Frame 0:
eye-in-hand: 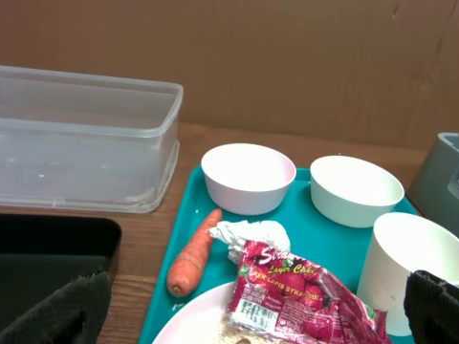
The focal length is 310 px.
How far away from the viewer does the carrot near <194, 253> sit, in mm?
about 285 mm
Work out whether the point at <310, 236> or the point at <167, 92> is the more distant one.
the point at <167, 92>
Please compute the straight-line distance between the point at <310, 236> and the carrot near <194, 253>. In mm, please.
about 145 mm
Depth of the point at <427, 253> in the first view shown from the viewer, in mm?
about 239 mm
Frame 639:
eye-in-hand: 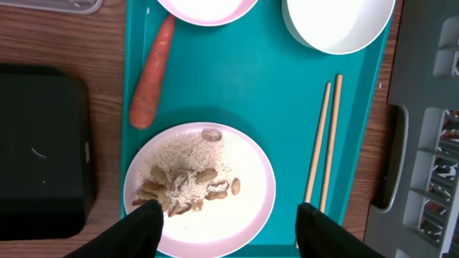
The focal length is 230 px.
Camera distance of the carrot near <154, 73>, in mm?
about 248 mm
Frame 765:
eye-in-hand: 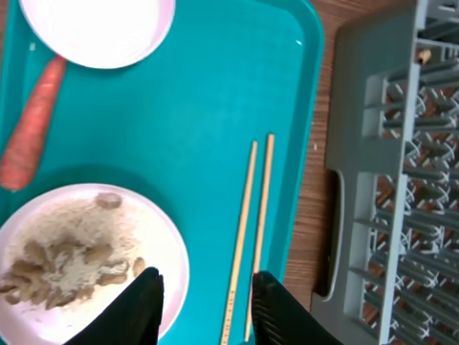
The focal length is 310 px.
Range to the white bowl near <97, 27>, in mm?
about 273 mm
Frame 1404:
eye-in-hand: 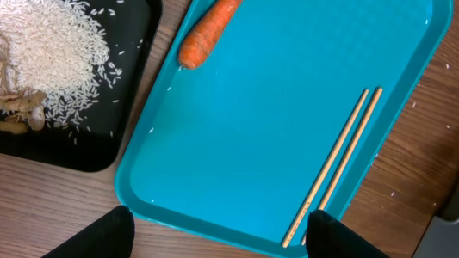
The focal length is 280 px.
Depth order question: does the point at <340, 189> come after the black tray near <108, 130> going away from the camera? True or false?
true
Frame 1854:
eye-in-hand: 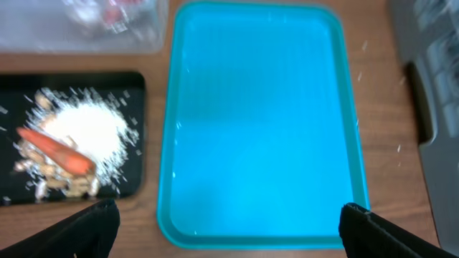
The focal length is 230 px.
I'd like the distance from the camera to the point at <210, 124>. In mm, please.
about 371 mm
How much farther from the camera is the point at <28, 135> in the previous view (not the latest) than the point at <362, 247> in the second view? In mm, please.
212 mm
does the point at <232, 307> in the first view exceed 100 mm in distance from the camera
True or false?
true
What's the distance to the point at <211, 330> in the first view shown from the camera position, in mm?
about 241 mm
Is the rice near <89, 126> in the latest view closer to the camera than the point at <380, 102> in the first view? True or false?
true
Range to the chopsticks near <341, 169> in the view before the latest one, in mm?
about 391 mm
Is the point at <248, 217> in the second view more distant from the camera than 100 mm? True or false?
true
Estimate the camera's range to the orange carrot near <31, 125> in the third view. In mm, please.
about 255 mm
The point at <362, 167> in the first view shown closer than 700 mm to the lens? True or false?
true
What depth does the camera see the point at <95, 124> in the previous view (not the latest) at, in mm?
about 290 mm
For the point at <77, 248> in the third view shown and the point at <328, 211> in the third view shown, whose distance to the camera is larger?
the point at <328, 211> in the third view shown
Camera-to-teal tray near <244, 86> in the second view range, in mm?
about 286 mm
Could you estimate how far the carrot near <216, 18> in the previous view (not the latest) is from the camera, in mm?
about 277 mm
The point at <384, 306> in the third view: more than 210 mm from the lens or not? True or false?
true
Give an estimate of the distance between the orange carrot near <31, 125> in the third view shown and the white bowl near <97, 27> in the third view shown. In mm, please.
about 105 mm
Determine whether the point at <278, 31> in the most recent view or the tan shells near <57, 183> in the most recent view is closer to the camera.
the tan shells near <57, 183> in the most recent view
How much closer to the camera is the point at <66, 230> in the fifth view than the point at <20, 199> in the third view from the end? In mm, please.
212 mm
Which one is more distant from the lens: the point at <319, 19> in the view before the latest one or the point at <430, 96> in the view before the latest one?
the point at <430, 96> in the view before the latest one
